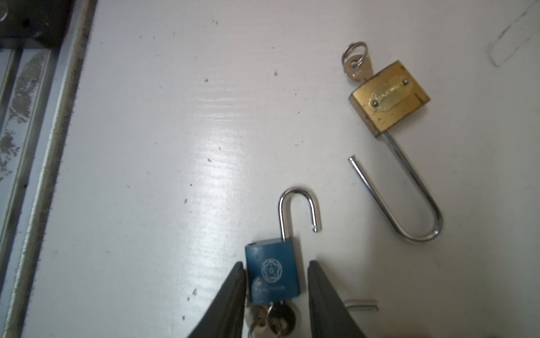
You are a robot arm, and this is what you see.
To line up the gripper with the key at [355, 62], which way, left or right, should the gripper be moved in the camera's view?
Right.

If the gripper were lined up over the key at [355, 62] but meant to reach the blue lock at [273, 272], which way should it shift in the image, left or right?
Left.

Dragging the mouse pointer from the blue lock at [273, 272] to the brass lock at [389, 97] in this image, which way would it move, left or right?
Right.

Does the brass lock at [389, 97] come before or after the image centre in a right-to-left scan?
Before.

